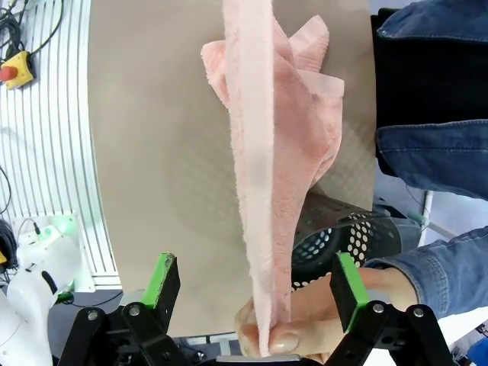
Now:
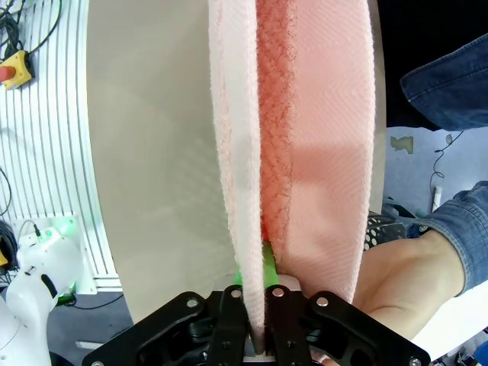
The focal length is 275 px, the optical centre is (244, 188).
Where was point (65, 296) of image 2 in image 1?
[63, 294]
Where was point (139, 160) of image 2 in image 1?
[140, 160]
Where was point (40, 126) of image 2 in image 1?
[41, 126]
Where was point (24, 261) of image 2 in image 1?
[24, 258]
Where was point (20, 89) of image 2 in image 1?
[22, 89]
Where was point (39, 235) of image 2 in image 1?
[38, 234]
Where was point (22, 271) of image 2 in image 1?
[23, 268]
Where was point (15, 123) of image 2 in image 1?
[16, 123]
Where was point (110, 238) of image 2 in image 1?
[110, 235]
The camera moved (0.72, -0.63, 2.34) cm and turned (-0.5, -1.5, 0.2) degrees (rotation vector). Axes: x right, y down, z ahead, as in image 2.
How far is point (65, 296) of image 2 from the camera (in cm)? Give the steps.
In image 1: (63, 294)
Lens distortion: too large to triangulate
Estimated depth ≈ 63.5 cm
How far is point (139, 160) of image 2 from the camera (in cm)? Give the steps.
In image 1: (140, 160)
Lens distortion: too large to triangulate
Estimated depth ≈ 47.9 cm
